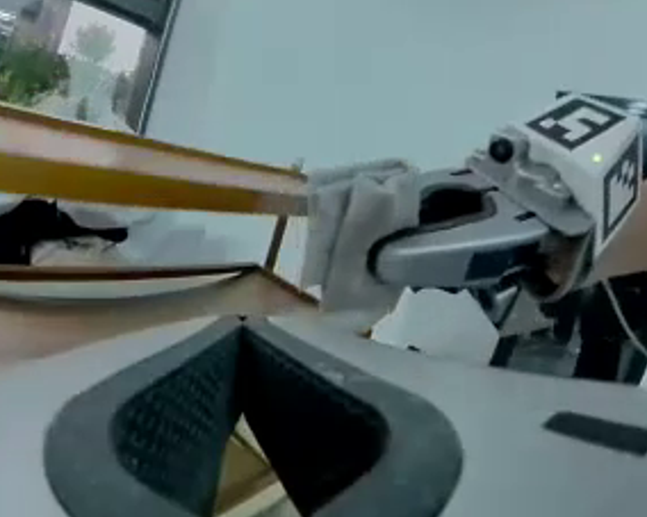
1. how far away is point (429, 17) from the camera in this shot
That's 125.7 centimetres.
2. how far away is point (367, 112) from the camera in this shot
That's 112.0 centimetres.
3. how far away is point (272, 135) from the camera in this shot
That's 82.0 centimetres.
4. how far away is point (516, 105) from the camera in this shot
That's 118.7 centimetres.
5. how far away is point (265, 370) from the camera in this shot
That's 10.3 centimetres.
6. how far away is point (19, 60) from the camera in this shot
That's 51.1 centimetres.
